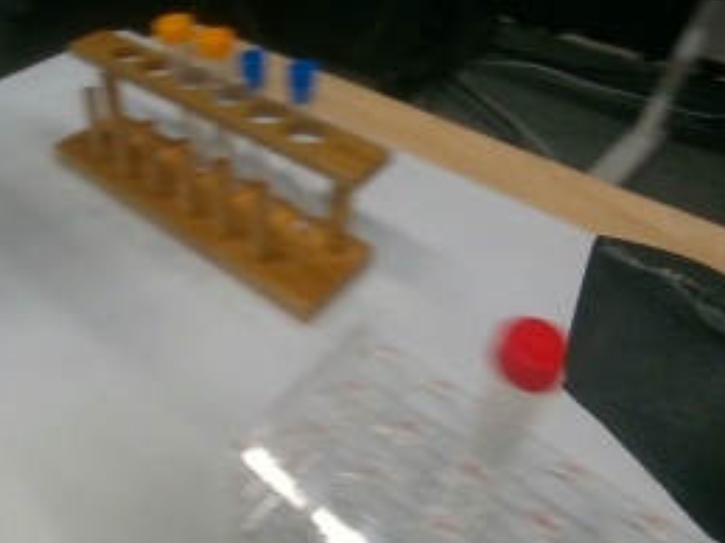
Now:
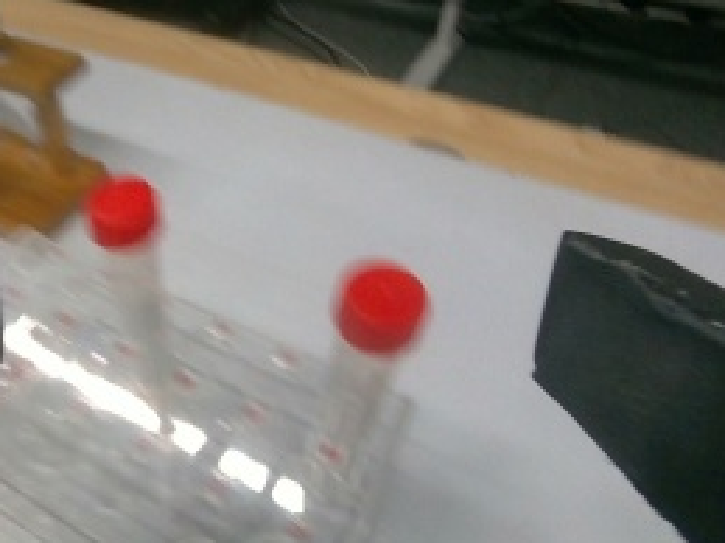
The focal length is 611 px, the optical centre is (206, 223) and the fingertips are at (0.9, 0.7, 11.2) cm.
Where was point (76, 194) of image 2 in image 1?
[345, 272]
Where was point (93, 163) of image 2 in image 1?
[363, 245]
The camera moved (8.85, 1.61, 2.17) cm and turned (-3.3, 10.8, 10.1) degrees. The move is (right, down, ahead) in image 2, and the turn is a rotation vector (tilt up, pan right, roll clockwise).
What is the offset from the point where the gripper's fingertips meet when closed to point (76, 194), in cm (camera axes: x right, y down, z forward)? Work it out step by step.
Same point in image 1: (345, 272)
Lens distortion: small
With the camera's turn undone = (345, 272) rotated by (3.3, -10.8, -10.1) degrees = (231, 222)
Disparity in x = 231 - 76 = 155 px
Pixels from centre = 231 - 206 = 25 px
Depth = (focal length · move right - pixels from centre · move ahead) / disparity = (611 · 8.85 - 25 · 2.17) / 155 = (5407.35 - 54.25) / 155 = 5353.1 / 155 = 34.5 cm
Right of the camera = (x - centre x) · depth / focal length = (76 - 206) · 34.5 / 611 = -7.3 cm
Down from the camera = (y - centre y) · depth / focal length = (194 - 223) · 34.5 / 611 = -1.6 cm
From the fingertips = (right, down, depth) - fingertips = (-7.3, -1.6, 34.5) - (0.9, 0.7, 11.2) = (-8.2, -2.3, 23.3) cm
Is that point where the fingertips would close? no
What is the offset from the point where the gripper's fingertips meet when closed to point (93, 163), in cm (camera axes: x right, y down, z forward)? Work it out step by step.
Same point in image 1: (363, 245)
Lens distortion: small
With the camera's turn undone = (363, 245) rotated by (3.3, -10.8, -10.1) degrees = (243, 193)
Disparity in x = 243 - 93 = 150 px
Pixels from centre = 243 - 206 = 37 px
Depth = (focal length · move right - pixels from centre · move ahead) / disparity = (611 · 8.85 - 37 · 2.17) / 150 = (5407.35 - 80.29) / 150 = 5327.06 / 150 = 35.5 cm
Right of the camera = (x - centre x) · depth / focal length = (93 - 206) · 35.5 / 611 = -6.6 cm
Down from the camera = (y - centre y) · depth / focal length = (163 - 223) · 35.5 / 611 = -3.5 cm
From the fingertips = (right, down, depth) - fingertips = (-6.6, -3.5, 35.5) - (0.9, 0.7, 11.2) = (-7.5, -4.2, 24.3) cm
Is that point where the fingertips would close? no
